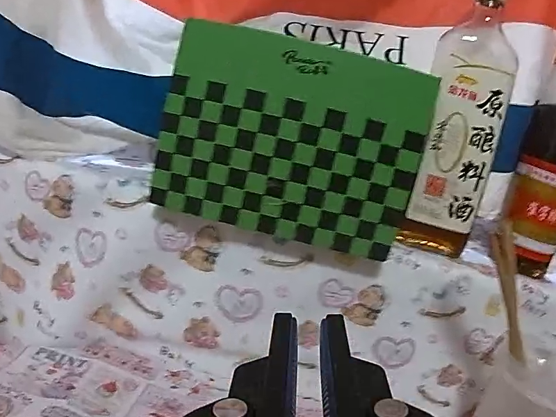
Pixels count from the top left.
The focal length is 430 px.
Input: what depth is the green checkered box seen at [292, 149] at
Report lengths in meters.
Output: Approximately 0.272 m.
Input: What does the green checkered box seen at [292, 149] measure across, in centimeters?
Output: Approximately 17.4 cm.
